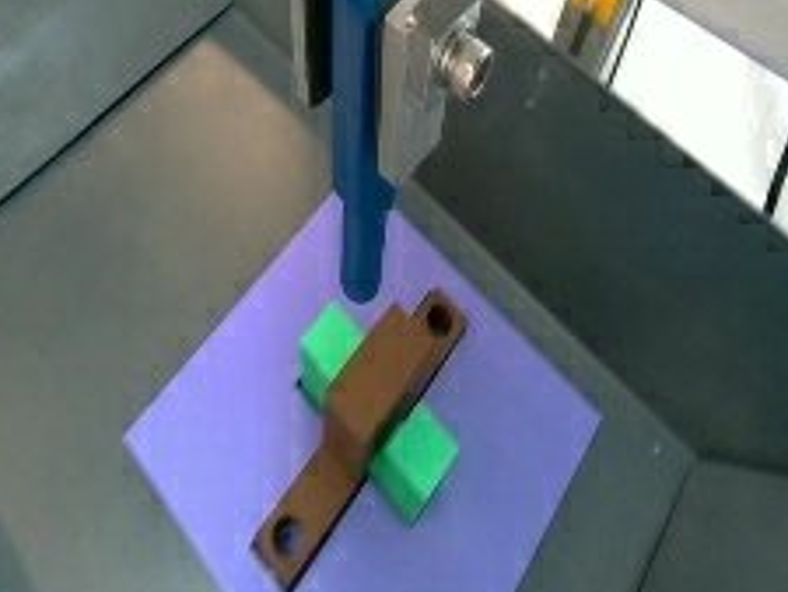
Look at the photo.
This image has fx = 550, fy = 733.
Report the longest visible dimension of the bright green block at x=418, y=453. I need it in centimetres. 4.9
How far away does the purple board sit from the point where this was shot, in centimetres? 36.2
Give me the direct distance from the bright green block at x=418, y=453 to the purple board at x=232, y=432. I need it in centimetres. 12.8
